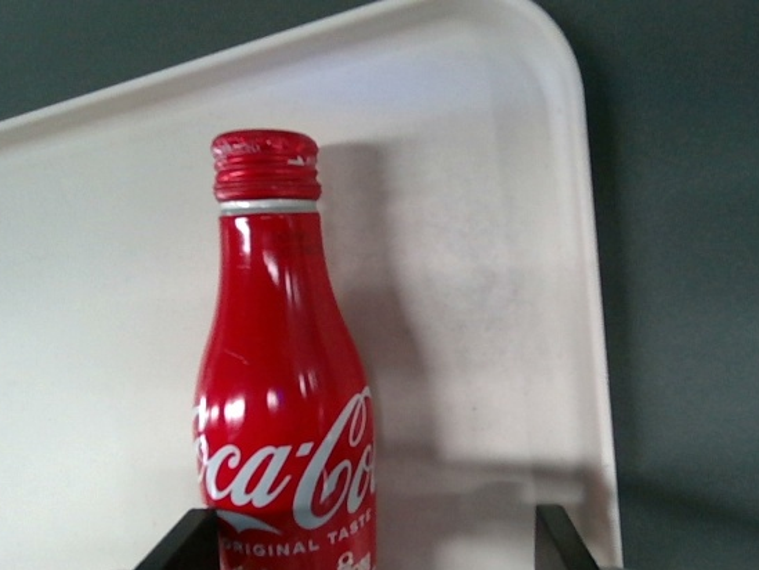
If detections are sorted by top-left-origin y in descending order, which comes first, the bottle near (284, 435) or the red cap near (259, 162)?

The bottle

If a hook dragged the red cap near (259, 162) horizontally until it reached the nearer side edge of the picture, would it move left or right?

Left

